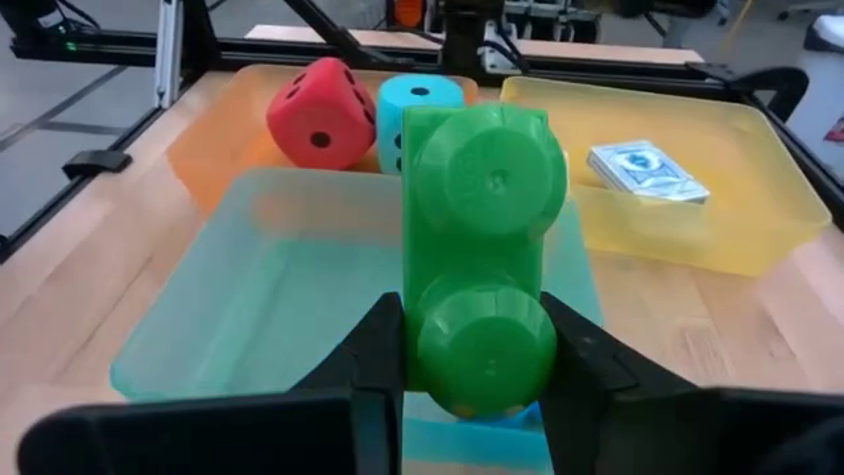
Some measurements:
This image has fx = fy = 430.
Of the two, the green brick and the yellow tray, the farther is the yellow tray.
The span of the green brick along its longest direction is 6 centimetres.
The physical width of the green brick comes out to 3 centimetres.
